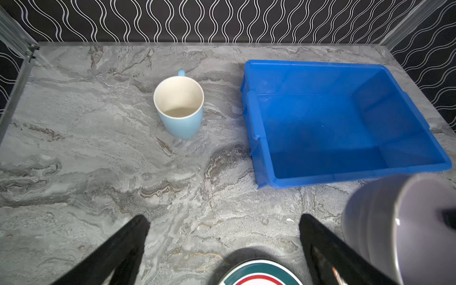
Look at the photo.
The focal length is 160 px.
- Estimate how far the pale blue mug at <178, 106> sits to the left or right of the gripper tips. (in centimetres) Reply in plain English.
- From here, 9.1 cm left.
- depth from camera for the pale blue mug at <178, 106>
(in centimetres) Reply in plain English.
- 33.5 cm from the camera.
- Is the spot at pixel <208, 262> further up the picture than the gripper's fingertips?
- No.
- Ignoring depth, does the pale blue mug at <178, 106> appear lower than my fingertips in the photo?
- No.
